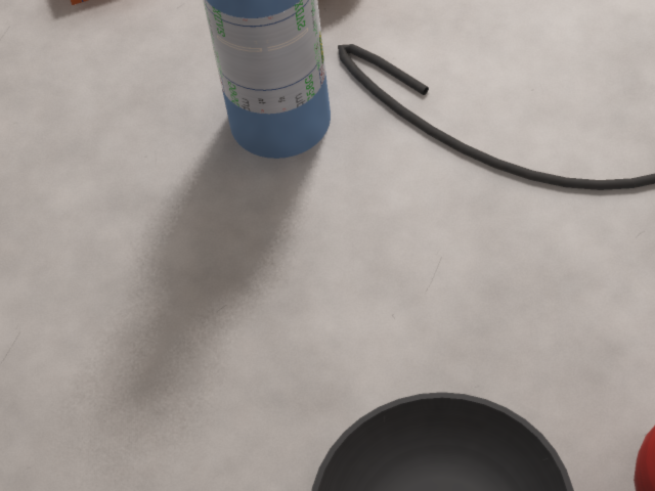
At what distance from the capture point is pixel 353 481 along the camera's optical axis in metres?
0.662

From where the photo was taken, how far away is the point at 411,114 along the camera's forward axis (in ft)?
2.615

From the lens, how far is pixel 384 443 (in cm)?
67.0

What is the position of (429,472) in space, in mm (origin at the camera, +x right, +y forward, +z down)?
(50, 669, 111)

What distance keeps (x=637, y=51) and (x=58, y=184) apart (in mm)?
351

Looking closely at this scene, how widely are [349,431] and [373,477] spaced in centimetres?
2.6

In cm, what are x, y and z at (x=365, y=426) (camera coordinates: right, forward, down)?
(1.9, 66.6, 8.8)

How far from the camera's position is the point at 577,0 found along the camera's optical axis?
2.776ft

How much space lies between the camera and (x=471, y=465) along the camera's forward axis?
66.8 cm

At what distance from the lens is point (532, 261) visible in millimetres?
739

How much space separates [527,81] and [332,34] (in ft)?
0.411

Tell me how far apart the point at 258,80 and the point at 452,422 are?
213 mm

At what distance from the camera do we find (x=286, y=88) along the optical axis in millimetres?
746

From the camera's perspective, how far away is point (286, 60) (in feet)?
2.391

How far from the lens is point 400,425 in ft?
2.204

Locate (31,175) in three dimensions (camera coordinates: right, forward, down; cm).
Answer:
(-17.2, 80.1, -4.1)
